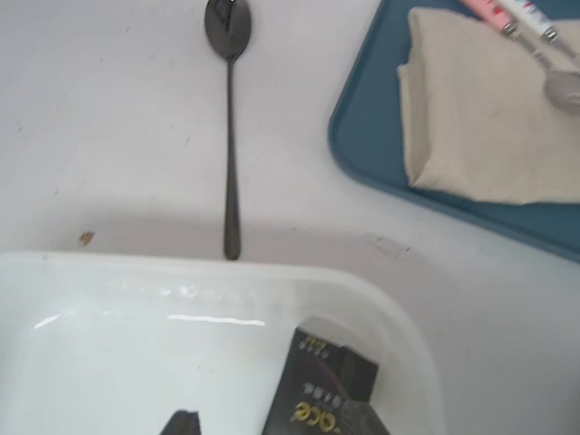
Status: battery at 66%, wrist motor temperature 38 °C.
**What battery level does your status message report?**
My battery is at 66%.

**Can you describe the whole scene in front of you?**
I see a white surface with a dark long-handled spoon lying on it, and a blue tray holding a folded beige cloth and utensils with pink and white handles. Nearer to me is a white container with a black package with gold lettering inside, and the dark tips of my gripper show at the bottom edge.

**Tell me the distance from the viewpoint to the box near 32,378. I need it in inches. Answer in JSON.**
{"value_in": 8.2}

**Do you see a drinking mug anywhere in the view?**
No, there is no mug in view.

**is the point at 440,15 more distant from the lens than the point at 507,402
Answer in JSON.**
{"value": true}

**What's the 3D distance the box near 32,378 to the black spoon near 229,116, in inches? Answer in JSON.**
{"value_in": 8.0}

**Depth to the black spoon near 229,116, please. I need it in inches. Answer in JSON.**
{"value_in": 10.7}

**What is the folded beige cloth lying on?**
A blue tray.

